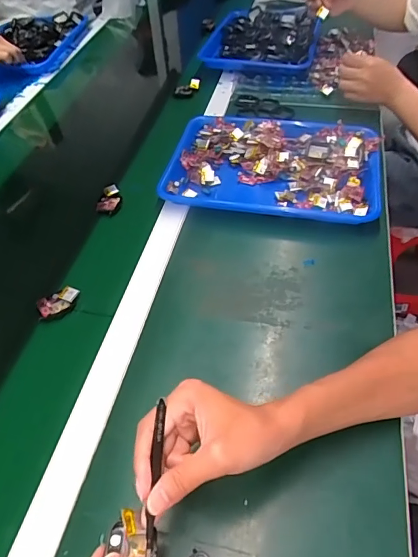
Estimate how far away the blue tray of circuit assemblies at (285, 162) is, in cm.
72.2
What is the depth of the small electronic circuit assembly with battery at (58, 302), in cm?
56.2
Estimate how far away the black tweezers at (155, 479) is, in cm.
33.2
